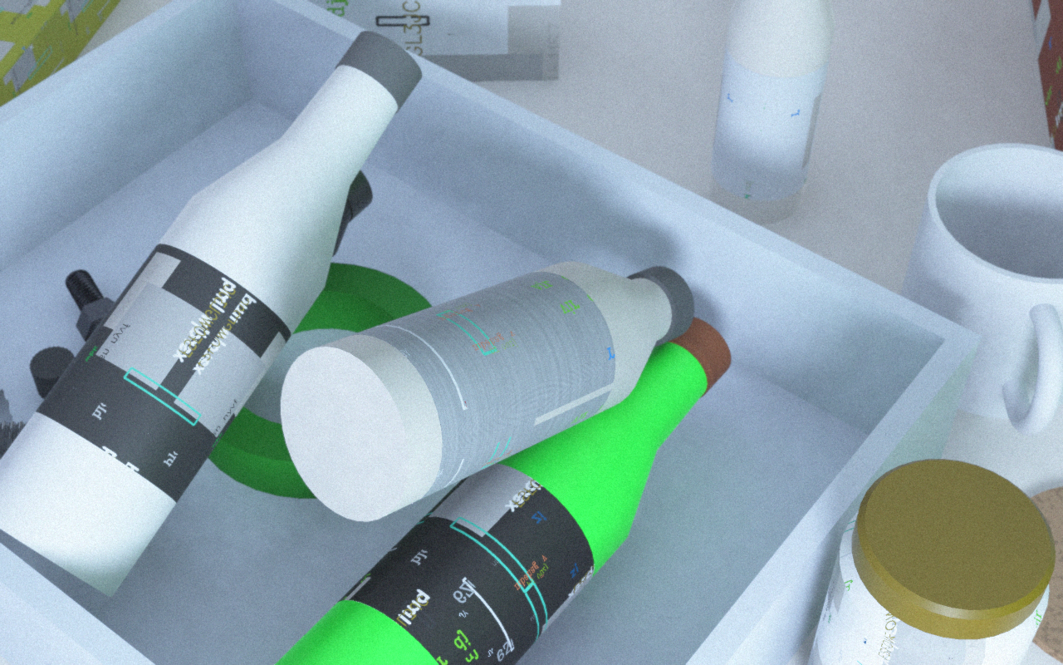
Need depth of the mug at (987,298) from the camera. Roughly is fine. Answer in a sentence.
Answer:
The camera sees the mug at (987,298) at a depth of 60 cm.
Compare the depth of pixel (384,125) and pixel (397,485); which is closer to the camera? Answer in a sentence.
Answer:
From the camera's viewpoint, the closer of pixel (384,125) and pixel (397,485) is pixel (397,485).
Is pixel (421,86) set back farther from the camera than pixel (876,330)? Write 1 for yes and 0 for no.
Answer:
1
